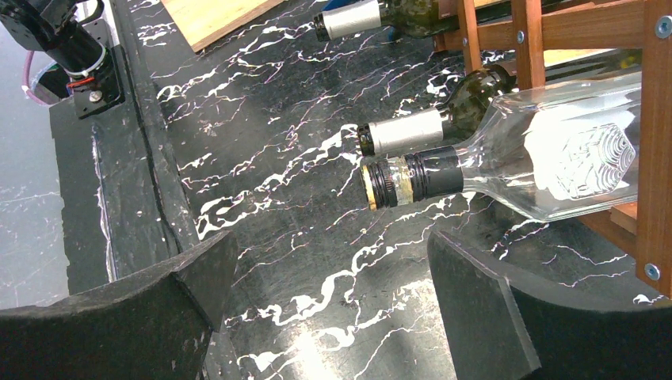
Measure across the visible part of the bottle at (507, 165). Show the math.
True size ~ 6.4 cm
Opposite edges: (496, 98), (515, 210)
Apparent size = sqrt((515 - 496)**2 + (210 - 98)**2) = 114 px
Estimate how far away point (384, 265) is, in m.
0.331
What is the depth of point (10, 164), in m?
0.474
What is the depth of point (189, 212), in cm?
39.7
